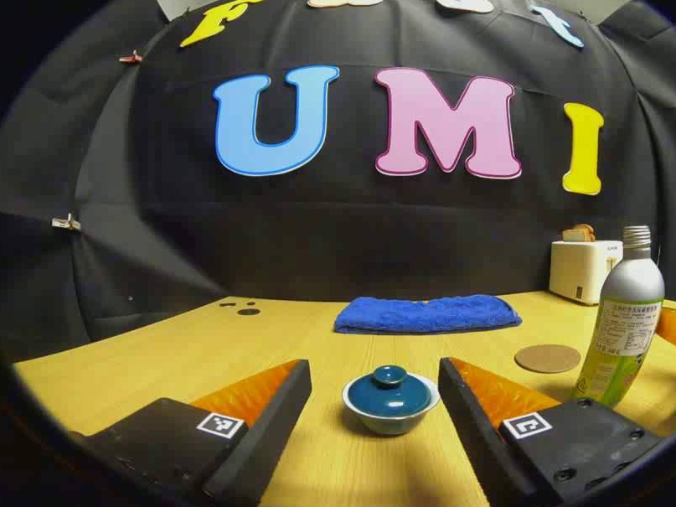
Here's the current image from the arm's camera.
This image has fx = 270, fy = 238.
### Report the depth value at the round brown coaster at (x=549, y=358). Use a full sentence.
Along the camera's viewing axis, the round brown coaster at (x=549, y=358) is 0.249 meters out.

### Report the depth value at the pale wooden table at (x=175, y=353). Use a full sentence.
Along the camera's viewing axis, the pale wooden table at (x=175, y=353) is 0.333 meters out.

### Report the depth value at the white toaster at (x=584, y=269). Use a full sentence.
Along the camera's viewing axis, the white toaster at (x=584, y=269) is 0.415 meters out.

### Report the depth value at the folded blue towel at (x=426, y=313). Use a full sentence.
Along the camera's viewing axis, the folded blue towel at (x=426, y=313) is 0.483 meters out.

